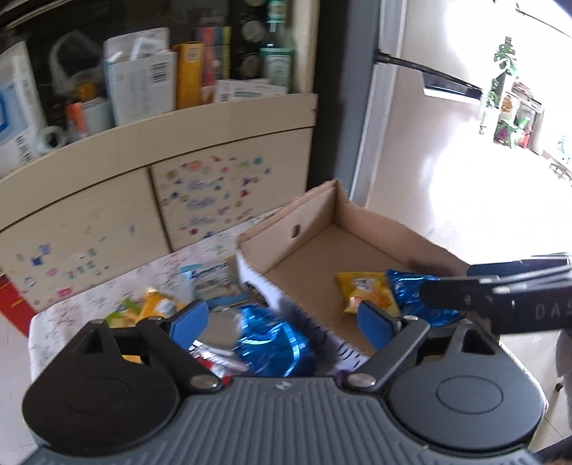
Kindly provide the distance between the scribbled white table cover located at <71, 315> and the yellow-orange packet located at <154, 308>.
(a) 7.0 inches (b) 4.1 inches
(a)
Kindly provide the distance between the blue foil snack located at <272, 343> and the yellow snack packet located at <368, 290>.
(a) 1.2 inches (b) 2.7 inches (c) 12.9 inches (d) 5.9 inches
(d)
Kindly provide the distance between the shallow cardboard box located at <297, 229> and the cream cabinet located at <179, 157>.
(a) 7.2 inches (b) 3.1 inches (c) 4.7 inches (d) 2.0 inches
(a)
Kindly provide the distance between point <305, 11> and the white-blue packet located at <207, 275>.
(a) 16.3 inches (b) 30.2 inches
(a)
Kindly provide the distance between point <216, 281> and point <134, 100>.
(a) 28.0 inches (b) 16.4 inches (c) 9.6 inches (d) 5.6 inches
(c)
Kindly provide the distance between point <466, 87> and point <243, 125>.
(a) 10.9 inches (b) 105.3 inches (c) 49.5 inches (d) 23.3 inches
(d)
